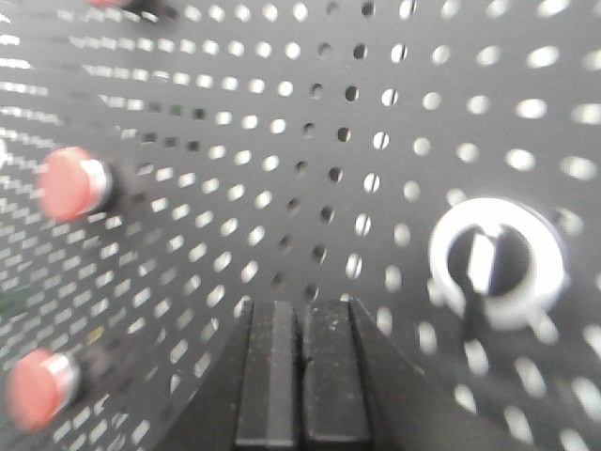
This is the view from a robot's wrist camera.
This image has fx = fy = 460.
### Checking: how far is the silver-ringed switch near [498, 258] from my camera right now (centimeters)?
14.1 centimeters

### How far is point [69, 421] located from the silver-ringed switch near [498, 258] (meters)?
0.258 meters

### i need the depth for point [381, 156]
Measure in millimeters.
168 millimeters

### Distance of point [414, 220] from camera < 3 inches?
no

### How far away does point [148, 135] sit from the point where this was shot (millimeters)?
241 millimeters

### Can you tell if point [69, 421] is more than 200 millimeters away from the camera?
yes

